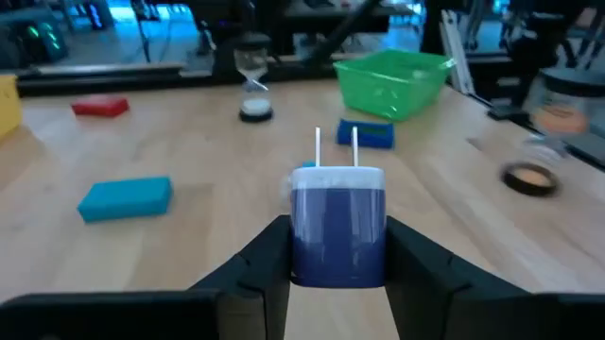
Query: If I'm looking through this camera, how far away is the surface at 352,297 in millimeters?
Result: 185
Query: Order the surface at 186,133 and the surface at 535,42 by distance to the camera: which is closest?
Result: surface at 186,133
Query: Q: distance between the surface at 557,250 and the surface at 186,133 in millimeters?
Result: 369
Query: Camera distance of the surface at 557,250 in millimeters?
Result: 214
Query: How far off is the surface at 430,293 from whoever took this picture in millimeters?
Result: 68
Query: what depth is the surface at 505,39 at
Answer in millimeters.
Result: 617
Query: Along the viewing direction, how far away is the surface at 468,151 in millimeters?
Result: 329
Query: Can you measure the surface at 430,293 to the surface at 505,39 in millimeters?
Result: 731
